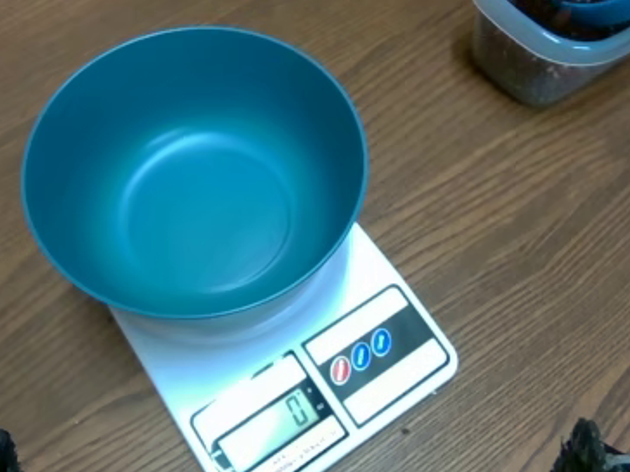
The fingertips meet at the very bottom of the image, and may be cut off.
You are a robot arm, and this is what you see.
Q1. Tool tip moves 11 cm along its heading. Still short of the scale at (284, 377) afterwards? (Y/N)
A1. Y

Q2. What depth would a depth sensor at the camera report for the blue scoop at (603, 11)?
A2. About 35.4 cm

Q3. Which side of the fingers is the scale on, and how far over?
A3. 0.6 cm to the left

